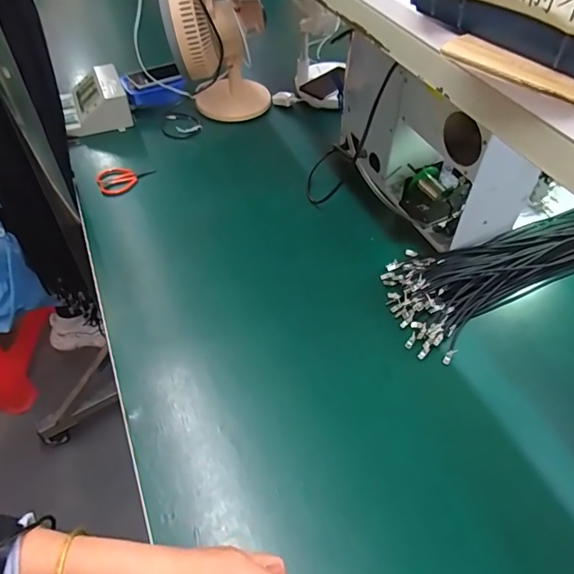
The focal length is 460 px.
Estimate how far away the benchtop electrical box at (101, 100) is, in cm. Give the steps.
Opposite edges: (95, 66), (108, 132)
True span ≈ 16.2 cm
Apparent span = √((108 - 95)² + (132 - 66)²) = 67 px
Distance from the camera = focal length × true span / apparent span = 460 × 16.2 / 67 = 111.2 cm
